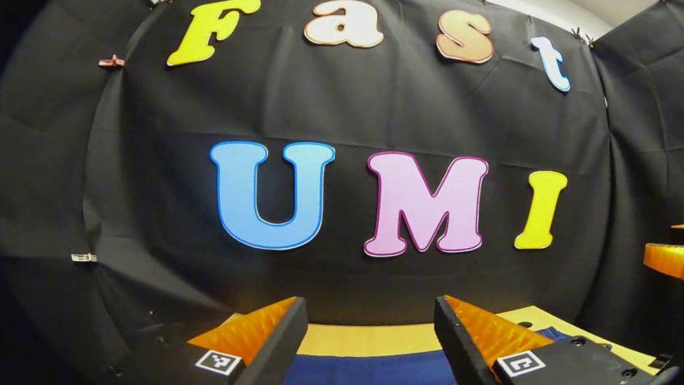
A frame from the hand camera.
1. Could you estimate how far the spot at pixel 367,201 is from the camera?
0.669 m.
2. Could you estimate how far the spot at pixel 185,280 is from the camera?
0.712 m.
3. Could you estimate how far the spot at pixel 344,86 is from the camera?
0.663 m.
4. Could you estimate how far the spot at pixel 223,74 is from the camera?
0.684 m.
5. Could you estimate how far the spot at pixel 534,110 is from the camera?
0.637 m.
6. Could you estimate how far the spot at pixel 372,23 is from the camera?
0.651 m.
